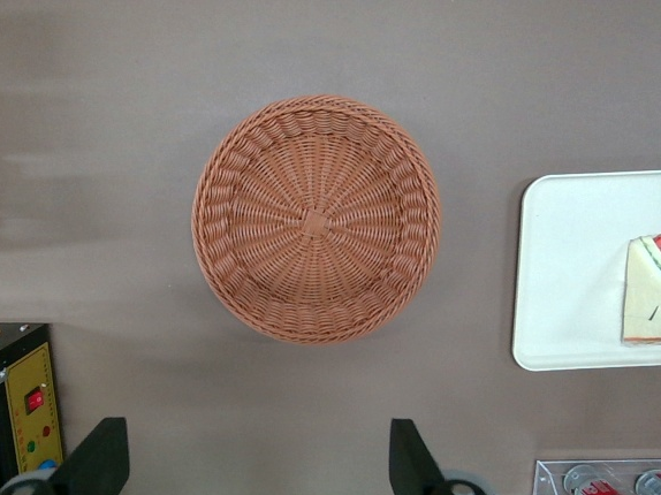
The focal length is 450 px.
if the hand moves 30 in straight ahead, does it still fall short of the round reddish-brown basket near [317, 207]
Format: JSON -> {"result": false}
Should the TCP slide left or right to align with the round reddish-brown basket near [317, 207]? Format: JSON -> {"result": "right"}
